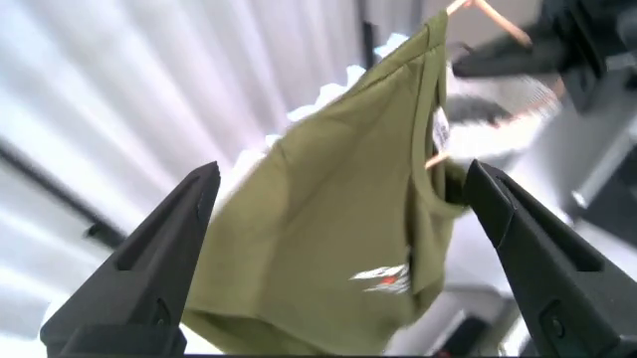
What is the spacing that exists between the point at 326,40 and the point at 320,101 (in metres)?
0.310

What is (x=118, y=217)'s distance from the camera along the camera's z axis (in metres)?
1.304

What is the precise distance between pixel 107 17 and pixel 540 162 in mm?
1615

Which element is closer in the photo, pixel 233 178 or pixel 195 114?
pixel 195 114

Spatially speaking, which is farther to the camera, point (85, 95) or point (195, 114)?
point (195, 114)

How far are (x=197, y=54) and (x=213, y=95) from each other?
0.182 m

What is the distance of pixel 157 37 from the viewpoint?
1058 millimetres

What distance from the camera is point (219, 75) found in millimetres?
1272

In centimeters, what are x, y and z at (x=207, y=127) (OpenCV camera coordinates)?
(-46.5, -22.6, 136.9)

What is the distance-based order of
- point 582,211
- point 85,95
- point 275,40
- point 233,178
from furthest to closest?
point 233,178
point 275,40
point 582,211
point 85,95

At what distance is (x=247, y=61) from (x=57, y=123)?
0.697 m

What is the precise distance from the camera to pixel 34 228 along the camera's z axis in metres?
1.065

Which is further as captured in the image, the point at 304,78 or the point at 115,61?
the point at 304,78

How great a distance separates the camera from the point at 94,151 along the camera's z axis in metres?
1.102

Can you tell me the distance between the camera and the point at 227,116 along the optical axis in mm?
1417

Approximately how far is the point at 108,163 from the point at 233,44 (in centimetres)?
64.1

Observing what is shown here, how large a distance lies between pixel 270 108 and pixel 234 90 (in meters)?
0.232

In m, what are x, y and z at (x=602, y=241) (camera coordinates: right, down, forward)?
(0.941, 0.198, 1.057)

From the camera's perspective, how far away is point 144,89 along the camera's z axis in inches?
43.96

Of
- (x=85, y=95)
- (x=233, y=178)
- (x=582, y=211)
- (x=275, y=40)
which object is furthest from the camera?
(x=233, y=178)

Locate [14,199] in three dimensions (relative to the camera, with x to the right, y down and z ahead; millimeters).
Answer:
(-952, 57, 1004)

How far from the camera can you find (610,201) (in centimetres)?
104.1

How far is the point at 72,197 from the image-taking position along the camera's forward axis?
114.0cm
